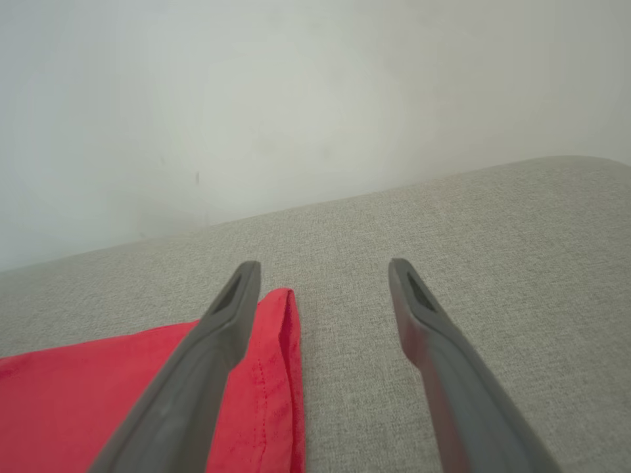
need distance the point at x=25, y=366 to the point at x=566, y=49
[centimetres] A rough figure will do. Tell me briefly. Around 59 centimetres, point to point.
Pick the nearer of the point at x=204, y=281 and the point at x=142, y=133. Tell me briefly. The point at x=204, y=281, I think.
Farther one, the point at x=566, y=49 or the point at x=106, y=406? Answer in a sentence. The farther one is the point at x=566, y=49.
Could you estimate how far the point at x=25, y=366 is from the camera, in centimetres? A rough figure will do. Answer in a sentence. That's 20 centimetres.
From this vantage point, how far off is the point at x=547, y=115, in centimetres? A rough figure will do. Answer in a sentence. The camera is 41 centimetres from the point at x=547, y=115.
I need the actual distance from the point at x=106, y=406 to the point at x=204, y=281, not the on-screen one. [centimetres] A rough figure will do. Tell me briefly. 10 centimetres
